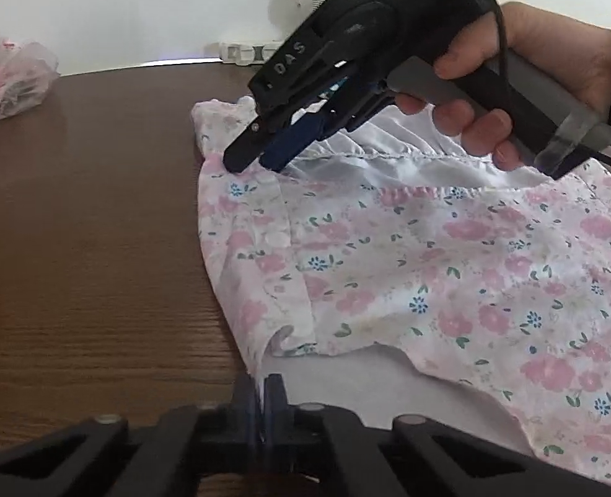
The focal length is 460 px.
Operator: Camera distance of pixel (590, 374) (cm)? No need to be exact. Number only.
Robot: 19
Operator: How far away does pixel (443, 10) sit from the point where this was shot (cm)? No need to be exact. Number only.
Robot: 20
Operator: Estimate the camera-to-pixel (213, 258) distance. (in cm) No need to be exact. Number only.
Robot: 24
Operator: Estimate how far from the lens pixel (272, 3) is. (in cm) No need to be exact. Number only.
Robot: 61
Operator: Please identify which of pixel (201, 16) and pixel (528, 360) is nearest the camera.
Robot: pixel (528, 360)
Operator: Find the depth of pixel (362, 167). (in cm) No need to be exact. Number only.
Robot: 31
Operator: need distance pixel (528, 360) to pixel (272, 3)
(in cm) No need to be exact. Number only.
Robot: 60
